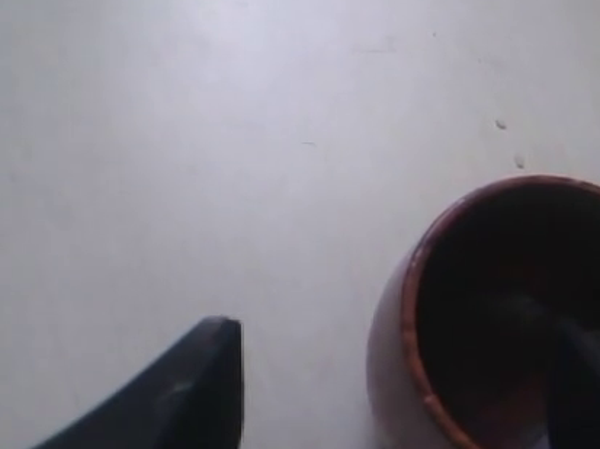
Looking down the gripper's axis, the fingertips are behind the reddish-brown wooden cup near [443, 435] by 0.8 cm.
